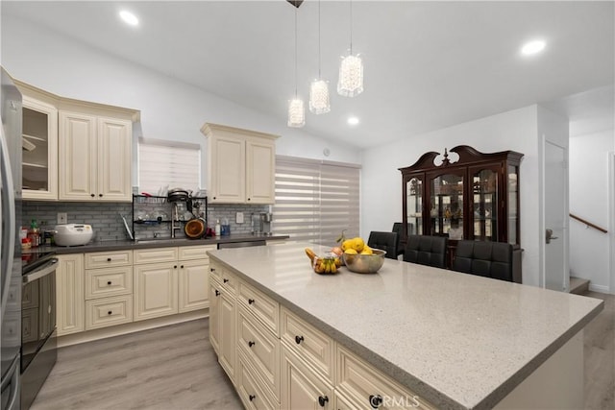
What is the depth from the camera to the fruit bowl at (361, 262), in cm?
150.2
